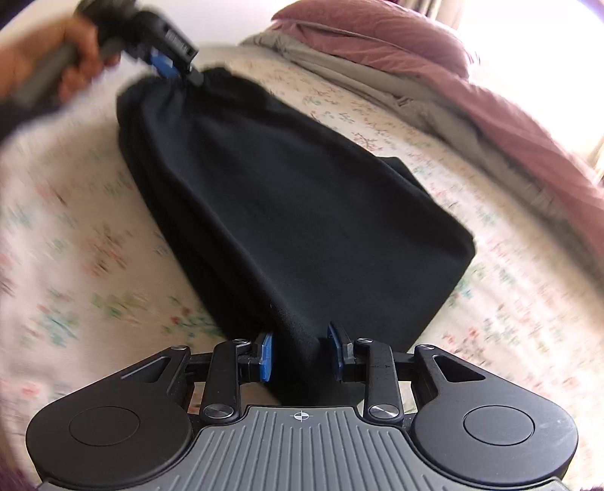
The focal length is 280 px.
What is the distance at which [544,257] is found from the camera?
0.366m

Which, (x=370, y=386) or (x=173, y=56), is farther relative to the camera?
(x=173, y=56)

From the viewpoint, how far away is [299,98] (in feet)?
1.521

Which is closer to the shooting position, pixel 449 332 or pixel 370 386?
pixel 370 386

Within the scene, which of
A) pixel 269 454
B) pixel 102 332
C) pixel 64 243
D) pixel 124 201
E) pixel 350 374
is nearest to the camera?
pixel 269 454

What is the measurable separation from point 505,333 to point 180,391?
282 millimetres

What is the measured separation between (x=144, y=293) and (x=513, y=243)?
46.7cm

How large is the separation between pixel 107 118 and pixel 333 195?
351 mm

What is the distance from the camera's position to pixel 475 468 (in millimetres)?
35

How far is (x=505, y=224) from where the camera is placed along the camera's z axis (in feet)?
1.231

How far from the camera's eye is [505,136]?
450 millimetres

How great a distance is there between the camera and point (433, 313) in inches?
6.95

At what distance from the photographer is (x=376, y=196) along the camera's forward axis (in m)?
0.213

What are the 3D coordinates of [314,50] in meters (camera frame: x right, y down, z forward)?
(0.032, -0.631, 0.667)

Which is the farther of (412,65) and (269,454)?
(412,65)

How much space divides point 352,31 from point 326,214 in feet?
2.453

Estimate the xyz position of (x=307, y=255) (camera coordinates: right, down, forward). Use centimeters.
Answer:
(0.2, -0.4, 17.3)

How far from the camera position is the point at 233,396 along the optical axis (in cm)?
6.3

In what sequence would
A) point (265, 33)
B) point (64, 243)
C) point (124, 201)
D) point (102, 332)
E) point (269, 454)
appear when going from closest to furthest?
point (269, 454)
point (102, 332)
point (64, 243)
point (124, 201)
point (265, 33)

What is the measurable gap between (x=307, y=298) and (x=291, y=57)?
86.7 centimetres

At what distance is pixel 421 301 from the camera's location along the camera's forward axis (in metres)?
0.176

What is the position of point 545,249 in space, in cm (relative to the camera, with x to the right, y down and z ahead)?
(46.0, -2.4, 38.9)

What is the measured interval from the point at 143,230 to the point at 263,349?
0.514 ft
